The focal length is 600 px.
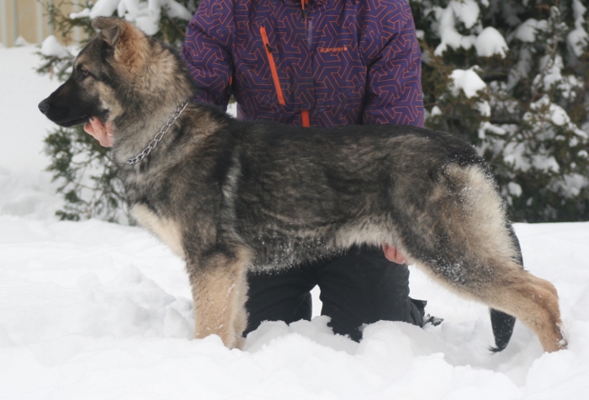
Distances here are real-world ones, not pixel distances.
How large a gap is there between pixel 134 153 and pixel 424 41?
379 cm

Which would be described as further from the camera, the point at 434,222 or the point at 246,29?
the point at 246,29

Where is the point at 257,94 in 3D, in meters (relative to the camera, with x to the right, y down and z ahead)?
(-0.22, -0.63, 3.58)

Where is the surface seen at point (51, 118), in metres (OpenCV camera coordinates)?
(-1.24, -0.42, 3.05)

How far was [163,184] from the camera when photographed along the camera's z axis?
3.00 metres

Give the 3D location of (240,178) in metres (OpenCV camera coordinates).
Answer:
(-0.28, -0.11, 3.06)

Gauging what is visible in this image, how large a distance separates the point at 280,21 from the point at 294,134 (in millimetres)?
749

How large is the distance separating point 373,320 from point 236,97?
5.27 feet

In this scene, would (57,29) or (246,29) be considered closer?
(246,29)

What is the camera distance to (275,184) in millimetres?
3057

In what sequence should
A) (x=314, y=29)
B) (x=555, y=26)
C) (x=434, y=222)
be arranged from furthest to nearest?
(x=555, y=26) → (x=314, y=29) → (x=434, y=222)

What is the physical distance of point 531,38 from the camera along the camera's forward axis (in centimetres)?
628

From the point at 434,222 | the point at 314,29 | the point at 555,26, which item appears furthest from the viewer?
the point at 555,26

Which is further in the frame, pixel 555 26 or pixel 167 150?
pixel 555 26

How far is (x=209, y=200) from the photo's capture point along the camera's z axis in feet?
9.64

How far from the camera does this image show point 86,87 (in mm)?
3057

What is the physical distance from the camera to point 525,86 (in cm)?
633

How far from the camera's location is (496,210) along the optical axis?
113 inches

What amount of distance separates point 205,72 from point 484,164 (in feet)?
5.36

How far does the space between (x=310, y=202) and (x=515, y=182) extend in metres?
3.94

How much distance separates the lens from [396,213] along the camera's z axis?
2900mm

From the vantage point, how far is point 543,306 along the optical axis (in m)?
2.71

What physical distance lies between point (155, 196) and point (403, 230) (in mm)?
1247
